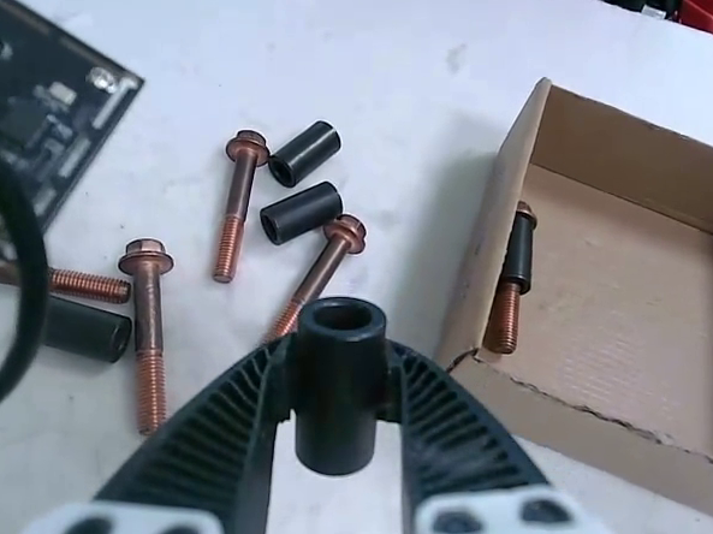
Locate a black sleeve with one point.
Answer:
(340, 324)

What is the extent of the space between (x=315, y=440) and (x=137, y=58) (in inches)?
9.97

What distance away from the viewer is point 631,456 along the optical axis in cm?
19.7

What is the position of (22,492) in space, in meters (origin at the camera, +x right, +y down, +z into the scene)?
(-0.112, 0.076, 0.184)

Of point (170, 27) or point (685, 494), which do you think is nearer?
point (685, 494)

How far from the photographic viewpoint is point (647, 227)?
0.949ft

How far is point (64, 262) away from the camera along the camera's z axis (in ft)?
0.75

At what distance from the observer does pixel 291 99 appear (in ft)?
0.99

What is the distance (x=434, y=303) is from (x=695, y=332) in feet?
0.42

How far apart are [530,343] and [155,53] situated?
249mm

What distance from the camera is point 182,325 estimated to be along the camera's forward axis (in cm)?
22.3

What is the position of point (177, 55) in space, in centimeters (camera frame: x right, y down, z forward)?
(-9.9, -11.7, 30.3)

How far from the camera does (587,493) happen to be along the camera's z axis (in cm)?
21.5

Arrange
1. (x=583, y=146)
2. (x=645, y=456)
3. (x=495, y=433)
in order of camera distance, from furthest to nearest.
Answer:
(x=583, y=146) > (x=645, y=456) > (x=495, y=433)

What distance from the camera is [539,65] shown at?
353 millimetres

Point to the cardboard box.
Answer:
[642, 280]

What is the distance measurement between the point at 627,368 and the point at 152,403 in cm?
20.1

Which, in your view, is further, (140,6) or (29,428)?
(140,6)

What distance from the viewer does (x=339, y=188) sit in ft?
0.90
